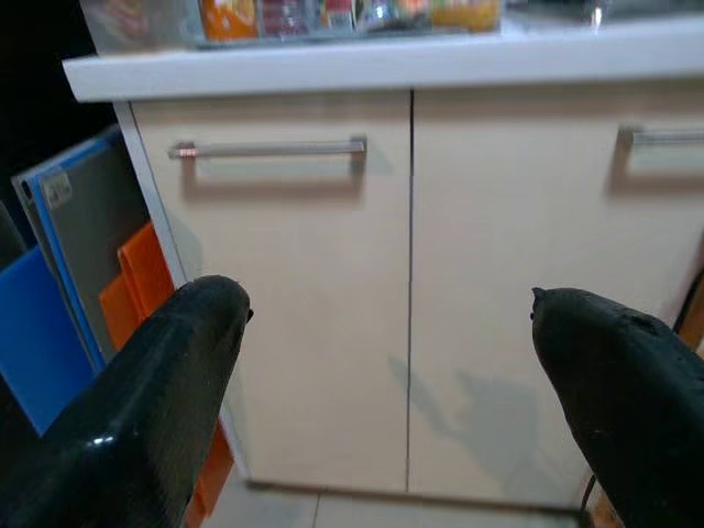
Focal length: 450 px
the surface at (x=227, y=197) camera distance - 474 millimetres
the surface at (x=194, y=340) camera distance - 74 millimetres
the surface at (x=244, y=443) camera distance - 738 millimetres
